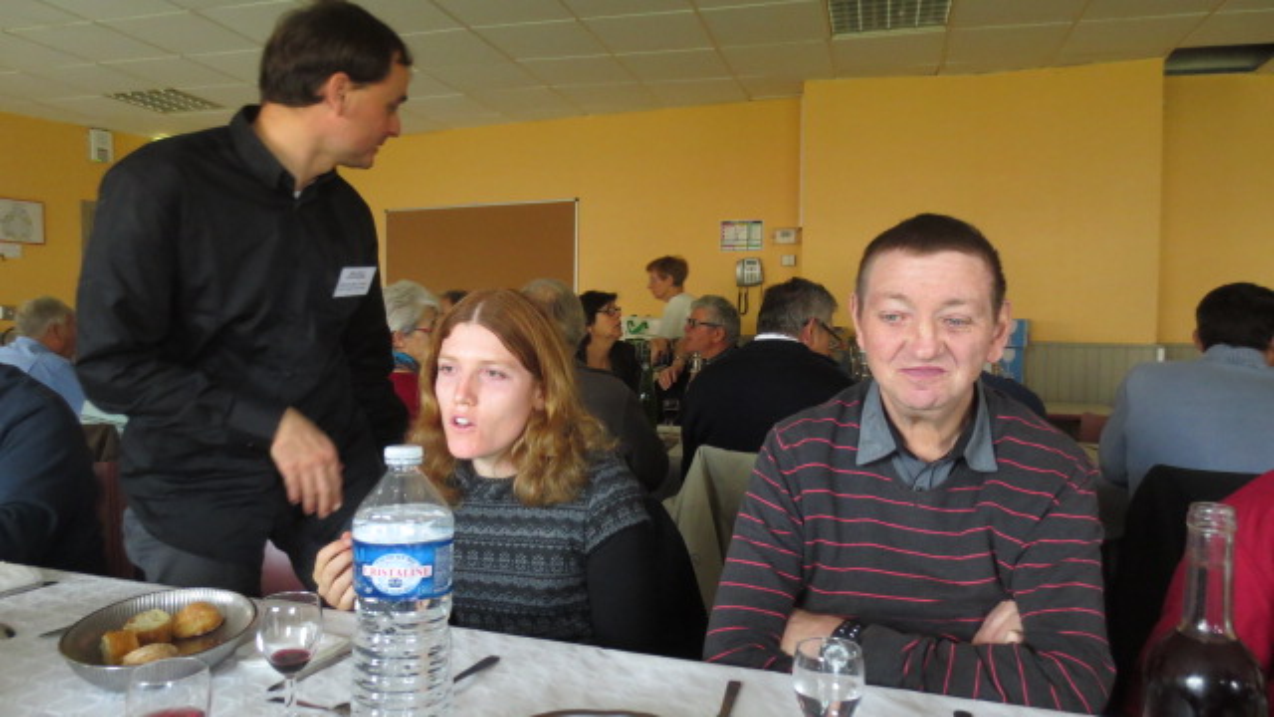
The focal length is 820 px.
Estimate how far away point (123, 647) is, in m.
1.099
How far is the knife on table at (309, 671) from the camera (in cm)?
112.5
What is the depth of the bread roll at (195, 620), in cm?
119.5
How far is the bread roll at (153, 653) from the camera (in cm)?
108.2
